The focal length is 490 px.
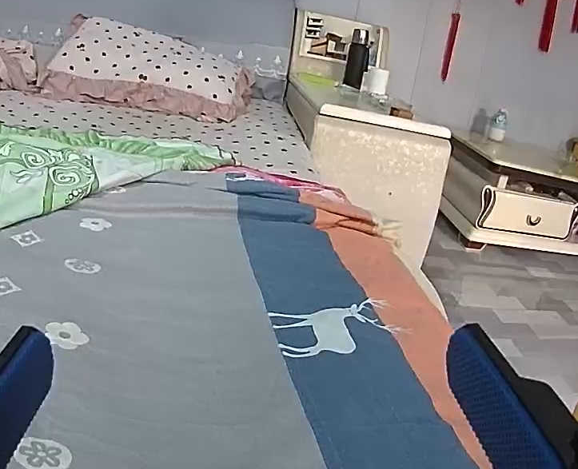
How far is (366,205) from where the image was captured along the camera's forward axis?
151.5 cm

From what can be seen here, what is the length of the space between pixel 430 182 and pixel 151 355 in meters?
1.24

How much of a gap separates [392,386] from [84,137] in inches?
41.47

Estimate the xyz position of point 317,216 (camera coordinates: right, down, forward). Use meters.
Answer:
(0.048, -0.029, 0.817)

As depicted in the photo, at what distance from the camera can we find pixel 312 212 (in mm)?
820

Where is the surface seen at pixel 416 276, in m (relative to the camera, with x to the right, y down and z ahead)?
(0.195, 0.065, 0.733)

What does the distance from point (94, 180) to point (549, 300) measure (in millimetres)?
1861

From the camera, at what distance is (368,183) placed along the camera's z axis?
4.886ft

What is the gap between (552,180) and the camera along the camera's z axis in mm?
2170

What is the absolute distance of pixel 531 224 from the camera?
7.246ft

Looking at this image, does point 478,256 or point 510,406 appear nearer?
point 510,406

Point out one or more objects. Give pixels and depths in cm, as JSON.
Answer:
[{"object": "pillow", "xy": [145, 65], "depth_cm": 168.5}]

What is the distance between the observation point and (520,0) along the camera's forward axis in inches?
94.18

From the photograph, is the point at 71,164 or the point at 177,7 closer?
the point at 71,164

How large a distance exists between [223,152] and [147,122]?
1.304 ft

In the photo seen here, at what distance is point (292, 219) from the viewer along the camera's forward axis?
2.637 feet

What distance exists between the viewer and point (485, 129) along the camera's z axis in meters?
2.60

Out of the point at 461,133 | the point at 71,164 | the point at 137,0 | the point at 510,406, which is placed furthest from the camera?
the point at 461,133
